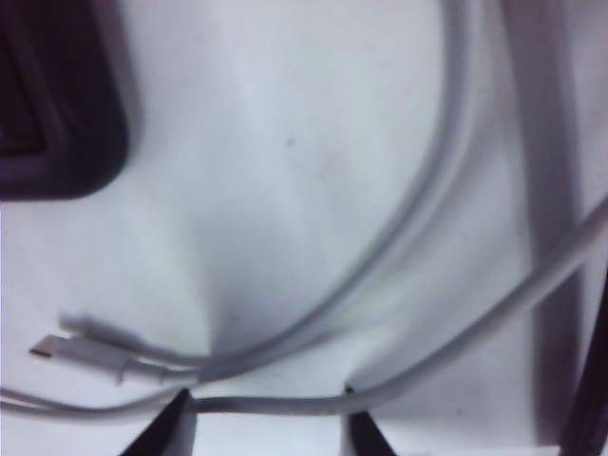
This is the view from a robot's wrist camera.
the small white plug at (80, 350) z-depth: 11 cm
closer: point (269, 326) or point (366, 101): point (366, 101)
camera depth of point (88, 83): 7 cm
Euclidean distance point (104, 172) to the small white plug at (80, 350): 5 cm
